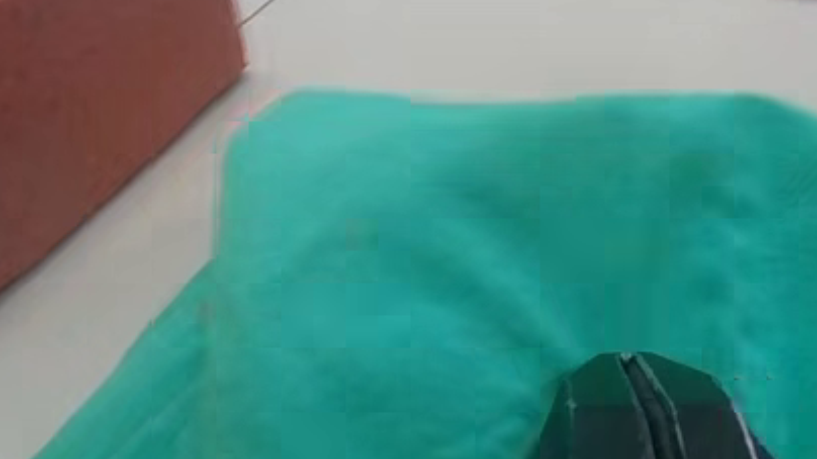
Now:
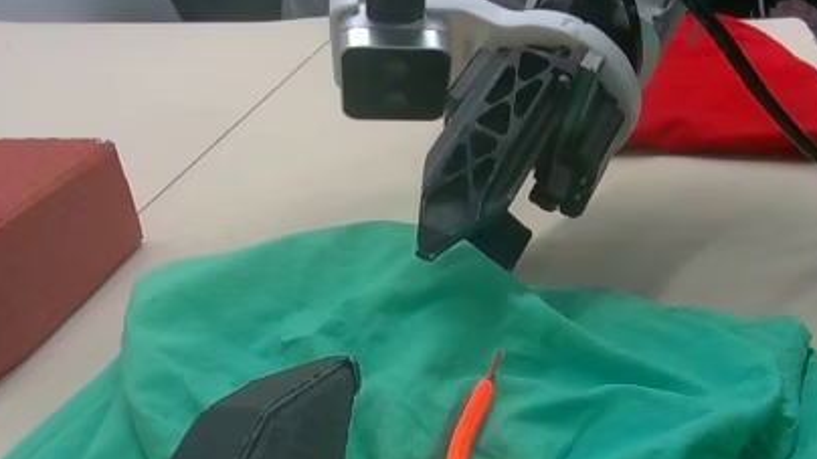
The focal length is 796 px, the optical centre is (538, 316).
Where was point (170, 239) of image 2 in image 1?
[291, 70]
